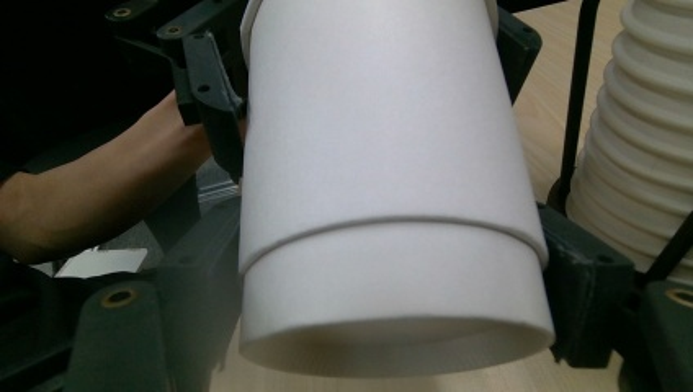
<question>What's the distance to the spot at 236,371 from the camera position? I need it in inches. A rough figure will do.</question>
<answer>7 in</answer>
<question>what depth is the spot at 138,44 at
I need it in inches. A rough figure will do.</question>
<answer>4 in</answer>
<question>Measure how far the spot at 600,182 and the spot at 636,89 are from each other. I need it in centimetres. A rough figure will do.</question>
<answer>5 cm</answer>
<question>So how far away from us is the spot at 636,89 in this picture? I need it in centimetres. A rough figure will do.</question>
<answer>13 cm</answer>
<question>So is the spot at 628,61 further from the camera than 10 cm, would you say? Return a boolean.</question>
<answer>True</answer>
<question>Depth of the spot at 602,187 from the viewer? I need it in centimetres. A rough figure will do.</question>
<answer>16 cm</answer>
